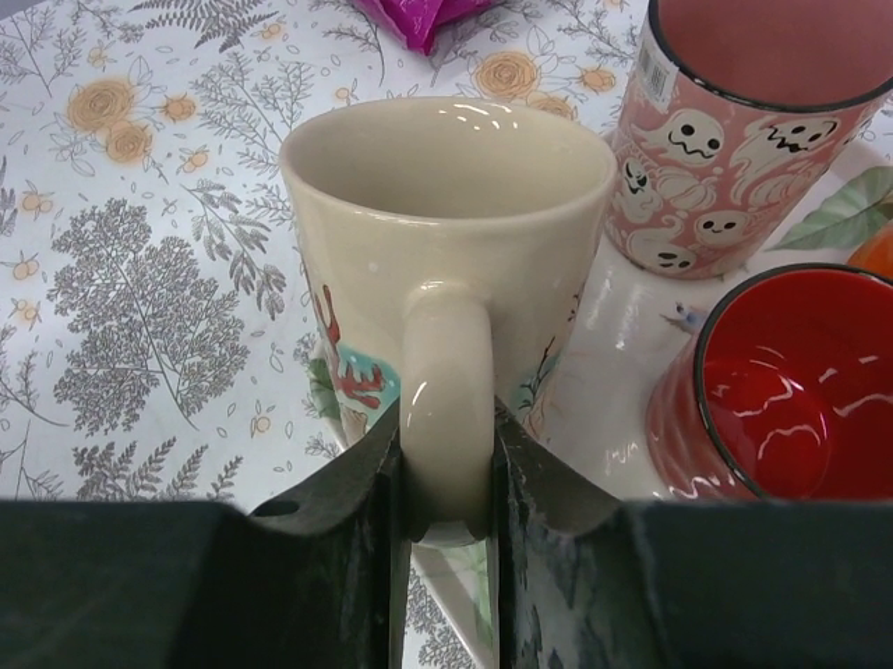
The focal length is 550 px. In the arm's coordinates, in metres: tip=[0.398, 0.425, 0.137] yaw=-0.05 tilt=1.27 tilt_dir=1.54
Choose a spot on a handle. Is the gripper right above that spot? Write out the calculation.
Handle: pixel (448, 337)
Where the gripper would land: (445, 411)
Error right in the picture ≈ 0.004 m
Error up in the picture ≈ 0.005 m
Picture right, in the arm's axes = (cos(yaw), sin(yaw)) = (cos(-0.05), sin(-0.05)) = (0.999, -0.050)
Picture up, in the arm's axes = (-sin(yaw), cos(yaw)) = (0.050, 0.999)
Move = error right * picture right + error up * picture up = 0.004 * (0.999, -0.050) + 0.005 * (0.050, 0.999) = (0.004, 0.005) m
New position = tip + move = (0.398, 0.425) + (0.004, 0.005) = (0.402, 0.430) m
Length of the move = sqrt(0.004^2 + 0.005^2) = 0.006 m
Lined up (within 0.02 m)? 0.006 < 0.02, so yes
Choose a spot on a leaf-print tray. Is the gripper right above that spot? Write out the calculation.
Leaf-print tray: pixel (636, 319)
Where the gripper would land: (445, 411)
Error right in the picture ≈ 0.087 m
Error up in the picture ≈ 0.074 m
Picture right, in the arm's axes = (cos(yaw), sin(yaw)) = (cos(-0.05), sin(-0.05)) = (0.999, -0.050)
Picture up, in the arm's axes = (-sin(yaw), cos(yaw)) = (0.050, 0.999)
Move = error right * picture right + error up * picture up = 0.087 * (0.999, -0.050) + 0.074 * (0.050, 0.999) = (0.091, 0.070) m
New position = tip + move = (0.398, 0.425) + (0.091, 0.070) = (0.489, 0.495) m
Length of the move = sqrt(0.091^2 + 0.070^2) = 0.115 m
Lined up (within 0.02 m)? 0.115 >= 0.02, so no
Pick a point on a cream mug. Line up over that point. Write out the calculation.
Cream mug: pixel (385, 195)
Where the gripper would land: (445, 411)
Error right in the picture ≈ -0.021 m
Error up in the picture ≈ 0.080 m
Picture right, in the arm's axes = (cos(yaw), sin(yaw)) = (cos(-0.05), sin(-0.05)) = (0.999, -0.050)
Picture up, in the arm's axes = (-sin(yaw), cos(yaw)) = (0.050, 0.999)
Move = error right * picture right + error up * picture up = -0.021 * (0.999, -0.050) + 0.080 * (0.050, 0.999) = (-0.017, 0.081) m
New position = tip + move = (0.398, 0.425) + (-0.017, 0.081) = (0.381, 0.506) m
Length of the move = sqrt((-0.017)^2 + 0.081^2) = 0.083 m
Lined up to begin with (within 0.02 m)? 0.083 >= 0.02, so no
